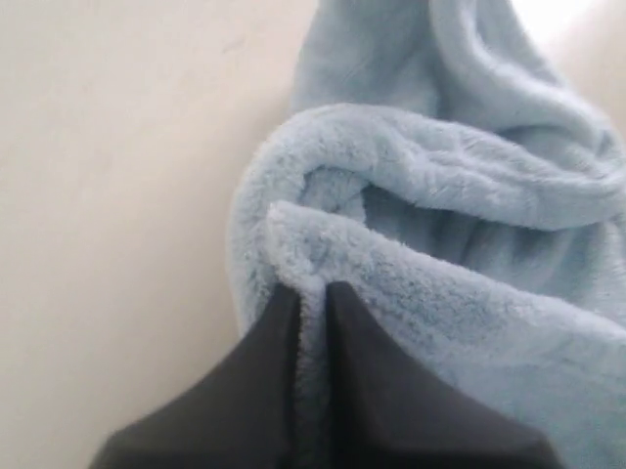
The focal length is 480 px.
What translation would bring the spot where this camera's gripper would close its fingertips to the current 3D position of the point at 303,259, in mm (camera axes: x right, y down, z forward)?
(-4, -19, 11)

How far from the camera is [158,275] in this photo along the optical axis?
223mm

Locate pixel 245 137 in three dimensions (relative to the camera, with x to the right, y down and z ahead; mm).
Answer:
(-36, -42, 265)

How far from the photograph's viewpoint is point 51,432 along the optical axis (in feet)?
0.62

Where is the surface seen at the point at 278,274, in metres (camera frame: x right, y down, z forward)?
(-0.009, 0.017, 0.129)

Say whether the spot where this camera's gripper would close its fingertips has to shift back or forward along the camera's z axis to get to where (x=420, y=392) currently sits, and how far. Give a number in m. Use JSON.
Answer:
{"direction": "back", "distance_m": 0.051}

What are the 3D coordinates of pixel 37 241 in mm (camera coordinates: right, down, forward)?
(-123, 13, 220)

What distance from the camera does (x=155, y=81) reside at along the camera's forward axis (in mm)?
270

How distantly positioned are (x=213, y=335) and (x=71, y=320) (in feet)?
0.20

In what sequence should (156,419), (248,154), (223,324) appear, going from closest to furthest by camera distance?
(156,419)
(223,324)
(248,154)

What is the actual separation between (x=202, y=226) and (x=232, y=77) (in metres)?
0.10

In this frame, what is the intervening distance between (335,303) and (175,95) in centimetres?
20.4

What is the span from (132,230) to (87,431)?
0.286 feet

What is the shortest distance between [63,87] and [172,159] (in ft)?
0.24

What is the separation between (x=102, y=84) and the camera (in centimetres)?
26.4

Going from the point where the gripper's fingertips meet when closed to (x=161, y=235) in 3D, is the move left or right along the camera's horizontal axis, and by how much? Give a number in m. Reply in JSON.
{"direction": "left", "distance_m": 0.073}

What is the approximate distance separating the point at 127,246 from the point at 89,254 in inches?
0.64

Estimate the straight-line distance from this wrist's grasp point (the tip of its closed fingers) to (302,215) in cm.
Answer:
3.5

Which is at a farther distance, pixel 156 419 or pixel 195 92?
pixel 195 92

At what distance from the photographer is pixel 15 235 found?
219mm

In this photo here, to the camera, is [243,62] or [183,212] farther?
[243,62]

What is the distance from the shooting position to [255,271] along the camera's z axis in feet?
0.43

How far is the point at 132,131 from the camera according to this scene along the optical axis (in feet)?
0.83

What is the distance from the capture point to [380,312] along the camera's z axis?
0.14m

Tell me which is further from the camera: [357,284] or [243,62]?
[243,62]

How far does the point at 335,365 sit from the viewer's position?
0.10 m

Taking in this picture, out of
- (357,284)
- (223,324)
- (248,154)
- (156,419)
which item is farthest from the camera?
(248,154)
